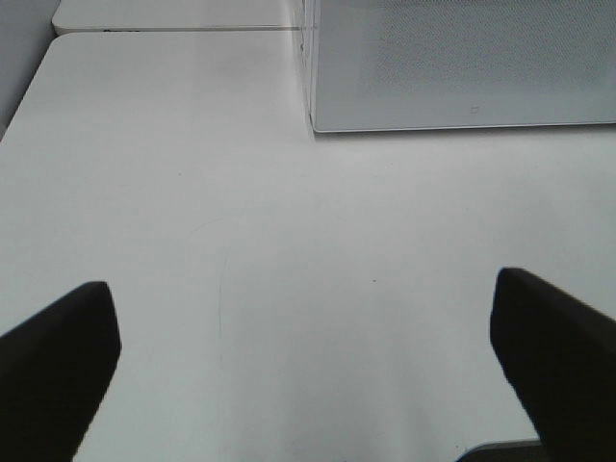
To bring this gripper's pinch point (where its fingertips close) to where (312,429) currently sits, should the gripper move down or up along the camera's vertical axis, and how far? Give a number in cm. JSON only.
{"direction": "down", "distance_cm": 12.5}

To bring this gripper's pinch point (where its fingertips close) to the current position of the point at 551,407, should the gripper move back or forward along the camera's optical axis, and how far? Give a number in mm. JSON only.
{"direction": "back", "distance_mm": 21}

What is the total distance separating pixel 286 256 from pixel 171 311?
0.110 m

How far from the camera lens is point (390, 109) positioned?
52.1 centimetres

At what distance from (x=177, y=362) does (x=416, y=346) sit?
0.189 m

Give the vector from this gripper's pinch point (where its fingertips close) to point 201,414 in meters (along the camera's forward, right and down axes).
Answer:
(0.226, -0.076, 0.117)

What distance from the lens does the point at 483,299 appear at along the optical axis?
0.413 meters

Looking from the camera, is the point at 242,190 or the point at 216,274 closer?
the point at 216,274

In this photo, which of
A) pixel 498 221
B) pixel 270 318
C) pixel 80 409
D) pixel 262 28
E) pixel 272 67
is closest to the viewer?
pixel 80 409

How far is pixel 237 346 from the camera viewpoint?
0.381m

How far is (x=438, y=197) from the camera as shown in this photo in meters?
0.490

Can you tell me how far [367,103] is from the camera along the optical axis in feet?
1.678

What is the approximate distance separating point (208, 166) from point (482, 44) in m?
0.306

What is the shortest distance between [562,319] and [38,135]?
0.580 m

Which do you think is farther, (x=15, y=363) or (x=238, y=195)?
(x=238, y=195)

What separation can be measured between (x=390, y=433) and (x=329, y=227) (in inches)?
7.49

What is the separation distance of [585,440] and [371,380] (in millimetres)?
291

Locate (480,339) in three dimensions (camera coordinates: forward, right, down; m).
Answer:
(0.389, 0.142, 0.105)

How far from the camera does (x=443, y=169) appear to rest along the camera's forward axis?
517mm

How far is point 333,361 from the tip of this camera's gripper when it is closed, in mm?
269

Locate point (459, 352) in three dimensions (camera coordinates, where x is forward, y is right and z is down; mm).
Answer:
(382, 122, 114)

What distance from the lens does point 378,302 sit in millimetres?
409

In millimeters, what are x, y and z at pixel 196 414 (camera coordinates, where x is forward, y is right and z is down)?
(347, -79, 148)

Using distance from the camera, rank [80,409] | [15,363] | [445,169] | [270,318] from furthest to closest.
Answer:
1. [445,169]
2. [270,318]
3. [80,409]
4. [15,363]

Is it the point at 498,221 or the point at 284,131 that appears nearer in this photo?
the point at 498,221

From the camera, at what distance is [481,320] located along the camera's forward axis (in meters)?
0.400

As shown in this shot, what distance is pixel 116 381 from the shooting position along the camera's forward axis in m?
0.362
